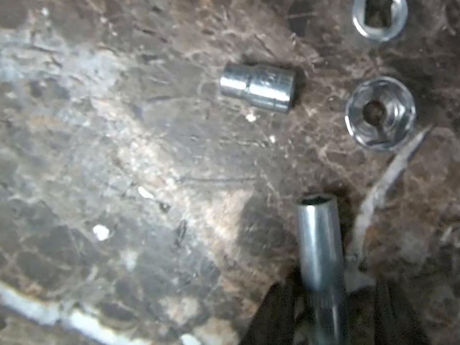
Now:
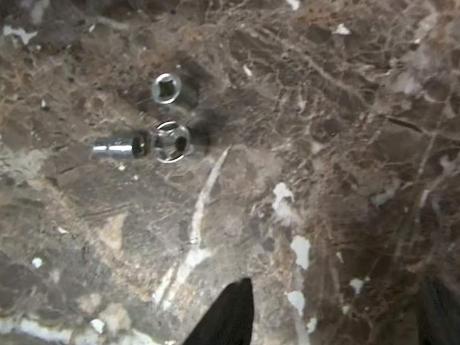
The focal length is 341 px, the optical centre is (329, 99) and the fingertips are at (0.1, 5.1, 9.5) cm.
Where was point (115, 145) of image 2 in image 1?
[262, 86]
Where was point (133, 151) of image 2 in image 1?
[290, 103]
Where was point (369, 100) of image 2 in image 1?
out of view
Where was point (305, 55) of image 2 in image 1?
out of view
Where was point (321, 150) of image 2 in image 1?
out of view
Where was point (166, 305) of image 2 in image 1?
[298, 339]
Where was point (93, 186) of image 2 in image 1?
[202, 135]
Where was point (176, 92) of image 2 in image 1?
[393, 26]
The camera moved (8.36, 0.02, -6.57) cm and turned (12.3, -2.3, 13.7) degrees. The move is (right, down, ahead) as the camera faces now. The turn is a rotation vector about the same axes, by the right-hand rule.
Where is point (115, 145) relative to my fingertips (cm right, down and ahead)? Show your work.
In image 1: (262, 86)
Lens distortion: small
Without the rotation = (262, 86) rotated by (-12.3, 2.3, -13.7) degrees = (282, 174)
Parallax in x = 282 - 115 = 167 px
Pixels from centre = 282 - 329 = -47 px
Depth = (focal length * move right - pixels from centre * move ahead) / parallax = (341 * 8.36 - (-47) * (-6.57)) / 167 = (2850.76 - 308.79) / 167 = 2541.97 / 167 = 15.2 cm
Right of the camera ≈ -9.6 cm
Down from the camera ≈ 1.9 cm
Offset = (right, down, depth) - fingertips = (-9.6, 1.9, 15.2) - (0.1, 5.1, 9.5) = (-9.7, -3.2, 5.7) cm
Between the fingers? no
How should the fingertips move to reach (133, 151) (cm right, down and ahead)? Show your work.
In image 1: (290, 103)
Lens distortion: small
Without the rotation = (290, 103) rotated by (-12.3, 2.3, -13.7) degrees = (314, 185)
Parallax in x = 314 - 133 = 181 px
Pixels from centre = 314 - 329 = -15 px
Depth = (focal length * move right - pixels from centre * move ahead) / parallax = (341 * 8.36 - (-15) * (-6.57)) / 181 = (2850.76 - 98.55) / 181 = 2752.21 / 181 = 15.2 cm
Right of the camera = (x - centre x) * depth / focal length = (133 - 329) * 15.2 / 341 = -8.7 cm
Down from the camera = (y - centre y) * depth / focal length = (151 - 99) * 15.2 / 341 = 2.3 cm
Offset = (right, down, depth) - fingertips = (-8.7, 2.3, 15.2) - (0.1, 5.1, 9.5) = (-8.8, -2.8, 5.7) cm
Between the fingers? no
